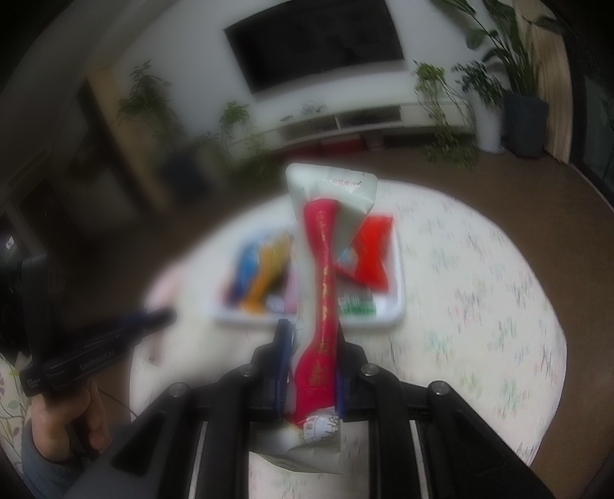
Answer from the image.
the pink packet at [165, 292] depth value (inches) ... 8.4
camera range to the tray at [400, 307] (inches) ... 9.2
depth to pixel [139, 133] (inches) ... 82.0
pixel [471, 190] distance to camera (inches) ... 42.6
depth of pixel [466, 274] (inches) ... 10.2
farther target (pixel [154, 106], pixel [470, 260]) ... pixel [154, 106]
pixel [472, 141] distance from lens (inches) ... 52.7
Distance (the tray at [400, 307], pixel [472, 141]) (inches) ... 76.6
